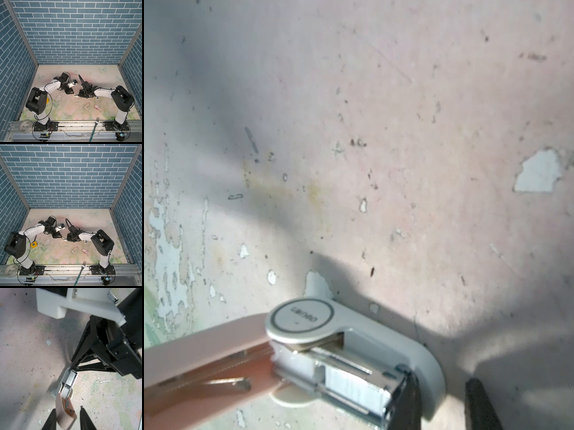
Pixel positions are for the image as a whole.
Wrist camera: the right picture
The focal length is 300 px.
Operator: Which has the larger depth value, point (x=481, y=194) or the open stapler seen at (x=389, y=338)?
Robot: open stapler seen at (x=389, y=338)
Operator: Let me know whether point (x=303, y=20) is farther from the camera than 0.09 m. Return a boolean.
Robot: True
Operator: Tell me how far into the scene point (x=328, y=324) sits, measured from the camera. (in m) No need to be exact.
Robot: 0.11
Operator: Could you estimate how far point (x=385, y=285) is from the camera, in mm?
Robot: 108
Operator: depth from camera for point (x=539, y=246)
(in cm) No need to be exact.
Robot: 7
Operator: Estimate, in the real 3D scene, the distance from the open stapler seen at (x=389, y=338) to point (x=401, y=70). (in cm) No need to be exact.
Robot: 8
